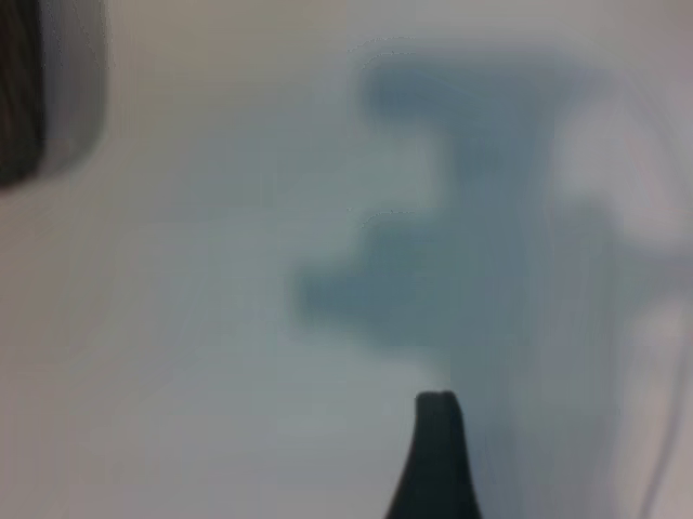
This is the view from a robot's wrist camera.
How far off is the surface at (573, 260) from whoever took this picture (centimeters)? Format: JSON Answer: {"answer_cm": 32.2}
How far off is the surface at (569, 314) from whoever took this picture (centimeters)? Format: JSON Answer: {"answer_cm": 31.5}
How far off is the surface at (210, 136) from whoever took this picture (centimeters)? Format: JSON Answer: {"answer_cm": 34.8}
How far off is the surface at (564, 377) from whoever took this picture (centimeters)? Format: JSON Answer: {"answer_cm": 30.7}
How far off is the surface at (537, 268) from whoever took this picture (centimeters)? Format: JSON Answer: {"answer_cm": 32.1}
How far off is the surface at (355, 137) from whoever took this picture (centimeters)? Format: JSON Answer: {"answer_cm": 33.0}
